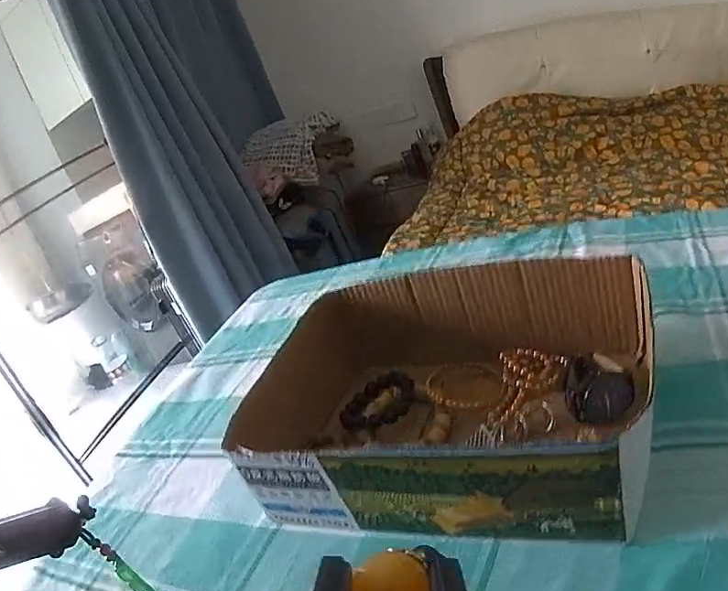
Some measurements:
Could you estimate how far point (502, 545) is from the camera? Point (502, 545) sits about 31.2 centimetres away.
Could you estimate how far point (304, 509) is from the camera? Point (304, 509) sits about 38.0 centimetres away.
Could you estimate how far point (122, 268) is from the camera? Point (122, 268) sits about 251.3 centimetres away.
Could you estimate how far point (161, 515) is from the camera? Point (161, 515) sits about 46.8 centimetres away.
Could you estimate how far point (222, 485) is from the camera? Point (222, 485) sits about 47.5 centimetres away.
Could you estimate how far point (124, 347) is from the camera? Point (124, 347) sits about 283.8 centimetres away.
